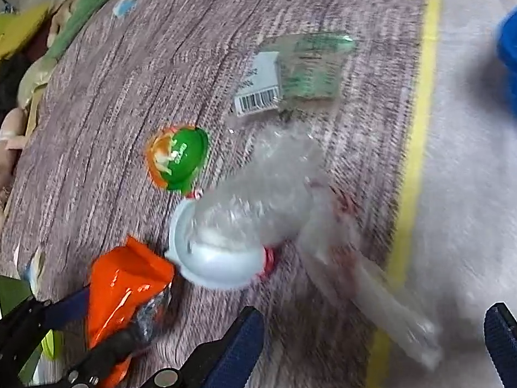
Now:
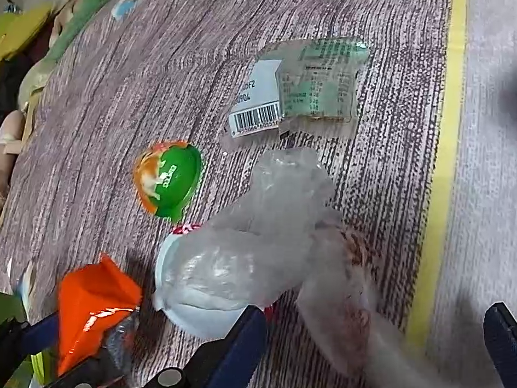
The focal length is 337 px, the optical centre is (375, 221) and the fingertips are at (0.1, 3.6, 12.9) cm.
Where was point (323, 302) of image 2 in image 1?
[317, 243]
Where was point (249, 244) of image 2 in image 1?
[254, 199]
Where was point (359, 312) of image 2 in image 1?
[348, 248]
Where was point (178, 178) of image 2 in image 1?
[188, 155]
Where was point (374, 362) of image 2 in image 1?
[361, 291]
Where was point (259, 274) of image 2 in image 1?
[266, 217]
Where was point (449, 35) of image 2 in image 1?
[424, 28]
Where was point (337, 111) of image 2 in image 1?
[327, 92]
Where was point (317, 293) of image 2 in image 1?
[312, 235]
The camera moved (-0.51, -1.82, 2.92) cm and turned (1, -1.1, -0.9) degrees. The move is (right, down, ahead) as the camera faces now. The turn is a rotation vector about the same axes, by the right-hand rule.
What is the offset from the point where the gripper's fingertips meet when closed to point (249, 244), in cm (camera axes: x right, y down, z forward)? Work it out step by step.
Match in image 1: (254, 199)
Lens distortion: too large to triangulate
Depth ~ 11.9 cm
Right of the camera ~ -4.7 cm
Down from the camera ~ 0.9 cm
Offset = (right, down, depth) - fingertips = (-4.7, 0.9, 11.9) - (0.1, 3.6, 12.9) = (-4.8, -2.7, -1.0) cm
Is that point where the fingertips would close? no
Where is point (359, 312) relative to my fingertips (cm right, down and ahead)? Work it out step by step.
Match in image 1: (348, 248)
Lens distortion: small
With the camera's turn undone = (348, 248) rotated by (-1, 1.1, 0.9) degrees = (354, 254)
Parallax in y = 254 - 312 = -58 px
Pixels from centre = 254 - 221 = 33 px
Depth = (focal length * move down - pixels from centre * move ahead) / parallax = (337 * (-1.82) - 33 * 2.92) / (-58) = (-613.34 - 96.36) / (-58) = -709.7 / (-58) = 12.2 cm
Right of the camera = (x - centre x) * depth / focal length = (359 - 375) * 12.2 / 337 = -0.6 cm
Down from the camera = (y - centre y) * depth / focal length = (312 - 221) * 12.2 / 337 = 3.3 cm
Offset = (right, down, depth) - fingertips = (-0.6, 3.3, 12.2) - (0.1, 3.6, 12.9) = (-0.7, -0.3, -0.7) cm
Is that point where the fingertips would close? yes
